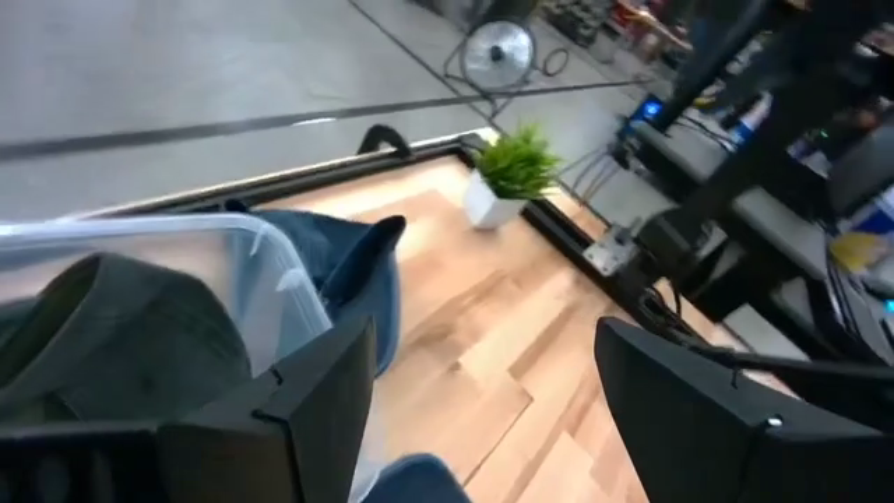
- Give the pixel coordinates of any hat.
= (x=113, y=336)
